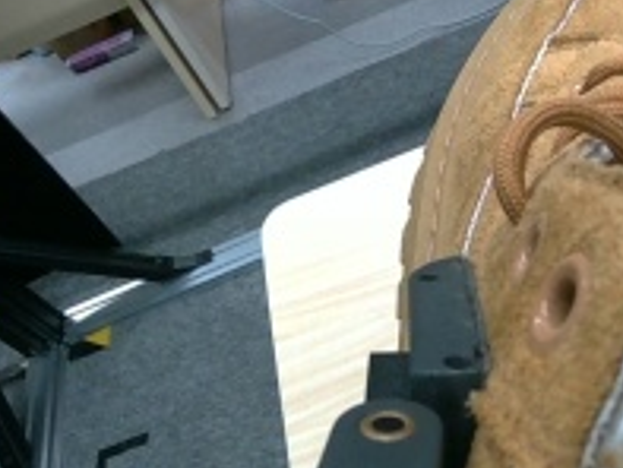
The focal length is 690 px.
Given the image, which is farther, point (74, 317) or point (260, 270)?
point (74, 317)

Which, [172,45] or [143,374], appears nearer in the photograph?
[143,374]

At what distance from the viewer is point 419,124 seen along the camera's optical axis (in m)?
1.500

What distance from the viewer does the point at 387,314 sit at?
15.84 inches

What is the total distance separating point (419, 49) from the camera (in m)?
1.674

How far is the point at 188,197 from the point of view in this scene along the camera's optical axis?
1.673 m

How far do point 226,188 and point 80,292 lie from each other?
1.260 ft

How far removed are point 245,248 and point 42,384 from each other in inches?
18.70

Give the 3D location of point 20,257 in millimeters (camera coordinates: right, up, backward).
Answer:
(-527, -46, -1370)

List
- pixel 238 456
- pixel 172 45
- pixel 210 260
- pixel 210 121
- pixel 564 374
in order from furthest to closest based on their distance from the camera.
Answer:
1. pixel 210 121
2. pixel 172 45
3. pixel 210 260
4. pixel 238 456
5. pixel 564 374

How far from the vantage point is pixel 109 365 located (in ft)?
4.678

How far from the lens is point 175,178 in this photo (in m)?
1.740

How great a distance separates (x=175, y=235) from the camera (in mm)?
1603

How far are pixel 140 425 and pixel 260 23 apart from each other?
1232mm

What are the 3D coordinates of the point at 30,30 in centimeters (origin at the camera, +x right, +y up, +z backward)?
(-61.4, 45.3, -167.4)

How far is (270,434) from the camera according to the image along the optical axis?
1165mm

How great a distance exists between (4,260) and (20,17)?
60.0 cm
